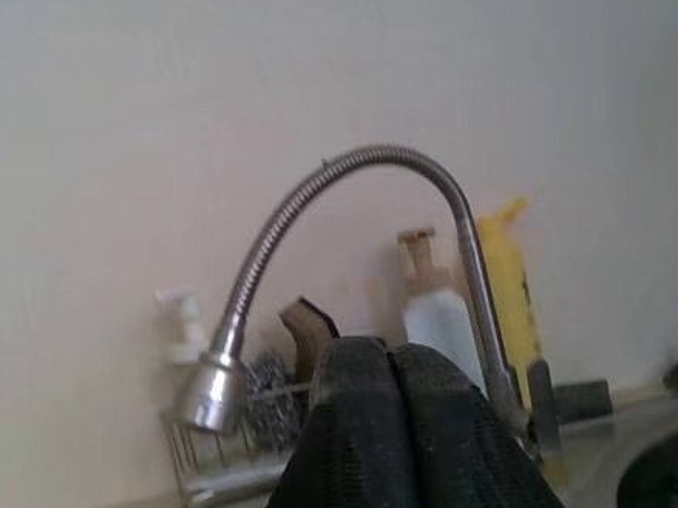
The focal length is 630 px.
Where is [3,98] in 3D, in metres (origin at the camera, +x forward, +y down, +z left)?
(0.577, -0.139, 0.299)

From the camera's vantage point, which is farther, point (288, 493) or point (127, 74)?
point (127, 74)

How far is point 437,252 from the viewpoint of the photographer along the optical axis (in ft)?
1.82

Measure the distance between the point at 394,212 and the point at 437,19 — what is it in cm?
18.0

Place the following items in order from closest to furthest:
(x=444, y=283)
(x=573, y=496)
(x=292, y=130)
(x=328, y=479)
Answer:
(x=328, y=479) < (x=573, y=496) < (x=444, y=283) < (x=292, y=130)

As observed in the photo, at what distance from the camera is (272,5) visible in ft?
1.92

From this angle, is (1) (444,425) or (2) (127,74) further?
(2) (127,74)

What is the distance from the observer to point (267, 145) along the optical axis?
57.7 centimetres

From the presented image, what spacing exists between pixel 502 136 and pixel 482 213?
2.87 inches

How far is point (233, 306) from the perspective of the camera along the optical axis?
13.74 inches

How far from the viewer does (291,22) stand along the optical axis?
58.4 centimetres

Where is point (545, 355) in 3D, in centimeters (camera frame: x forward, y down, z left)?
(57.3, 9.5, -19.2)

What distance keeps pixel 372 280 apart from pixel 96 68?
1.024 feet

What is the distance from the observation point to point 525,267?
57.3 centimetres

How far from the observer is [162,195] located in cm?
57.3

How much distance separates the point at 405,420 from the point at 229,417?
0.879 ft

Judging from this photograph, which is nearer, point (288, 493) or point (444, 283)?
point (288, 493)

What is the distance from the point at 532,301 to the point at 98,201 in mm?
404

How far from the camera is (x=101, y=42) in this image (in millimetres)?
581

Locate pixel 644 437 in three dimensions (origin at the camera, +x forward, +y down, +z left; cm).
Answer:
(46.7, 14.1, -23.5)

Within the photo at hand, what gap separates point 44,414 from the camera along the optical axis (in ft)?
1.85

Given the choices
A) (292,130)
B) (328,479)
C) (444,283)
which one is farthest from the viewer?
(292,130)

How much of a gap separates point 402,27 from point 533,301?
10.93 inches
